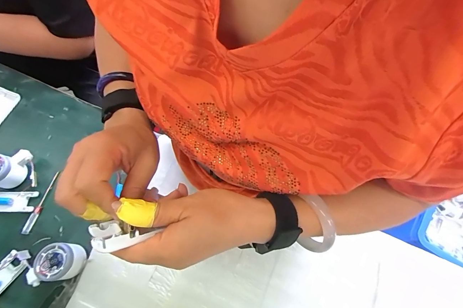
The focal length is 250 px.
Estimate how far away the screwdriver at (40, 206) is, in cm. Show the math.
Edges: (59, 171), (24, 234)
Actual size parallel to the image plane ≈ 14.3 cm
Size in the image = √((59 - 24)² + (234 - 171)²) = 72 px
Depth = focal length · actual size / size in the image = 250 · 14.3 / 72 = 49.7 cm
